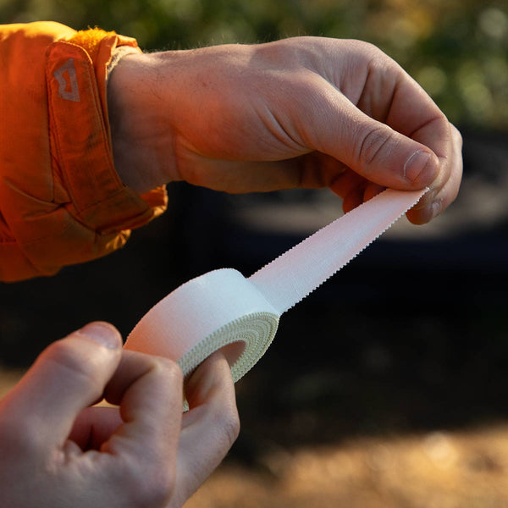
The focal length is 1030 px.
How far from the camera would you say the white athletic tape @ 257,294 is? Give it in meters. 0.428 m.
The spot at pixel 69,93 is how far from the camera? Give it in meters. 0.482 m.
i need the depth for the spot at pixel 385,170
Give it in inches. 18.8 in.
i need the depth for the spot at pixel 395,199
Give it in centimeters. 48.0 cm.
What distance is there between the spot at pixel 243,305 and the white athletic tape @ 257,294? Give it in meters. 0.016 m.
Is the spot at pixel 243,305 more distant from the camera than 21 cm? Yes.
